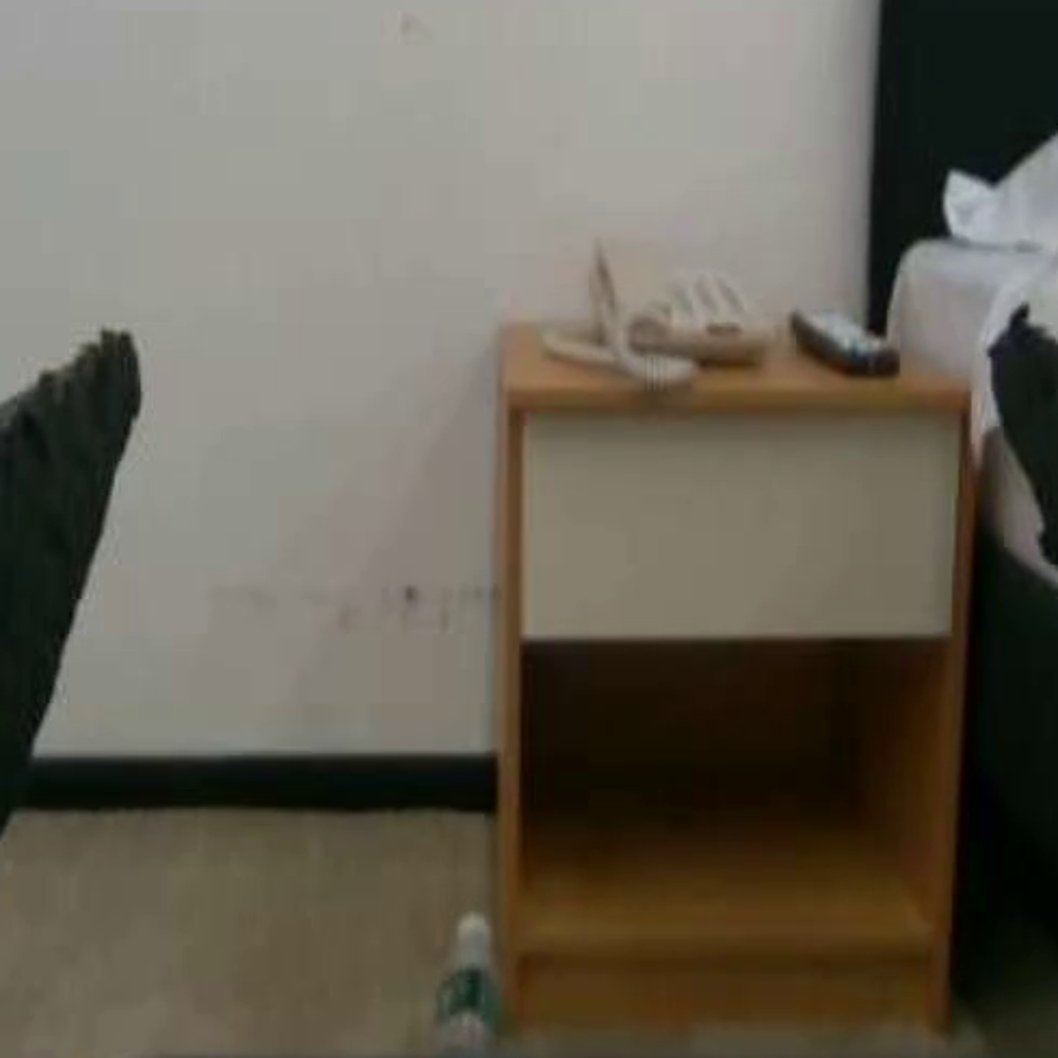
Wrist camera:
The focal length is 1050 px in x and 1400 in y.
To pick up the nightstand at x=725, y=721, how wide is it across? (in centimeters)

Roughly 42.0 centimeters.

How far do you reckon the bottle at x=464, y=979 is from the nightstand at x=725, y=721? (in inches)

Looks like 16.4 inches.

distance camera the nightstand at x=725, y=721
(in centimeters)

120.5 centimeters, roughly.

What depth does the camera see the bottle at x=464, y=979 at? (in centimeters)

Roughly 93.0 centimeters.

